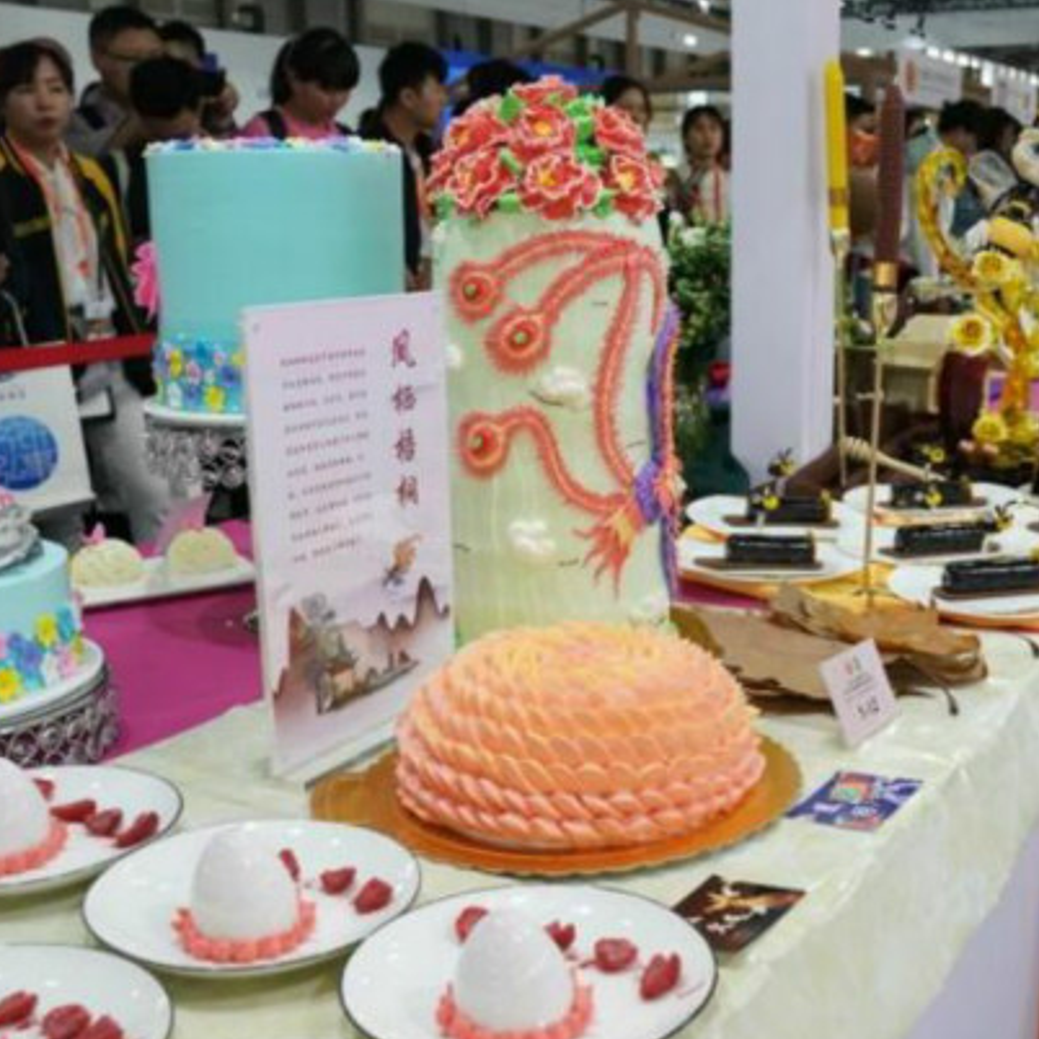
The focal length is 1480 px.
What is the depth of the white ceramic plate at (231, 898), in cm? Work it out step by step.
Edge pixels: (84, 898), (417, 898)
Real span ≈ 17.0 cm
Apparent span = 417 - 84 = 333 px
Distance from the camera = focal length * real span / apparent span = 1480 * 17.0 / 333 = 75.6 cm
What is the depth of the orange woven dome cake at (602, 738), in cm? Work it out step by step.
Edge pixels: (394, 747), (759, 726)
Real span ≈ 20.8 cm
Apparent span = sqrt((759 - 394)^2 + (747 - 726)^2) = 366 px
Distance from the camera = focal length * real span / apparent span = 1480 * 20.8 / 366 = 84.1 cm
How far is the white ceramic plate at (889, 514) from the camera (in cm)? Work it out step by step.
Edge pixels: (841, 504), (1023, 504)
Real span ≈ 21.4 cm
Apparent span = 1023 - 841 = 182 px
Distance from the camera = focal length * real span / apparent span = 1480 * 21.4 / 182 = 174.0 cm
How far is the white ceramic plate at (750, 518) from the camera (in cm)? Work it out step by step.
Edge pixels: (686, 517), (847, 518)
Real span ≈ 17.7 cm
Apparent span = sqrt((847 - 686)^2 + (518 - 517)^2) = 161 px
Distance from the camera = focal length * real span / apparent span = 1480 * 17.7 / 161 = 162.7 cm
